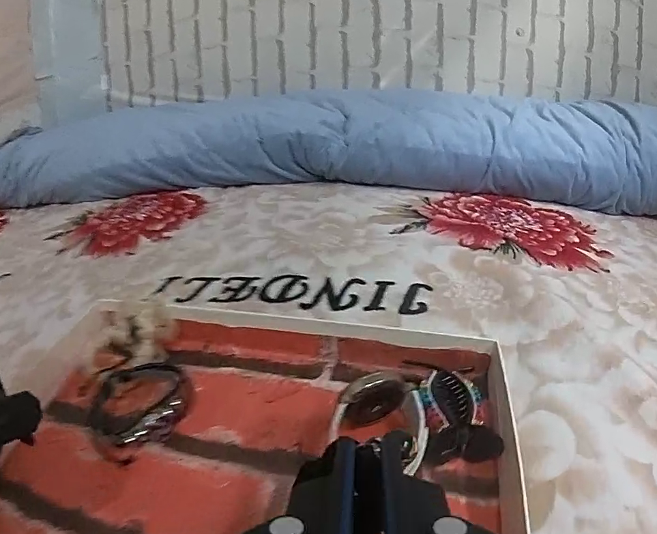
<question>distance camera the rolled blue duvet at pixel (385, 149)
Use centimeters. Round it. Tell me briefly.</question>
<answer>67 cm or so.</answer>
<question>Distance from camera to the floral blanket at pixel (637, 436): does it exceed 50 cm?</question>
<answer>No.</answer>
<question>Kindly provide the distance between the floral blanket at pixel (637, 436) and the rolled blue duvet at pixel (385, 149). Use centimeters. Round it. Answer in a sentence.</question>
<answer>My estimate is 56 cm.</answer>
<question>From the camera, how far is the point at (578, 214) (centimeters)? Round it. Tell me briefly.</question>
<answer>About 60 cm from the camera.</answer>
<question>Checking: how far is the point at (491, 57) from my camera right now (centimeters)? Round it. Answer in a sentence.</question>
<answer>Its depth is about 94 cm.</answer>
